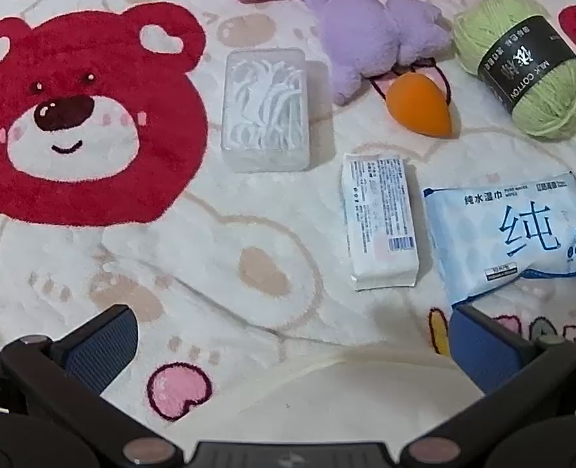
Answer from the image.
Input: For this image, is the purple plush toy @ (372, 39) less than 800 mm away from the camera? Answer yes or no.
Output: Yes.
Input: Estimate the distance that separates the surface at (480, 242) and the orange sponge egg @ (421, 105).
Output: 104 mm.
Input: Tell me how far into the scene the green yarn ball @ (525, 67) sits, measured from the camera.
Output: 306 mm.
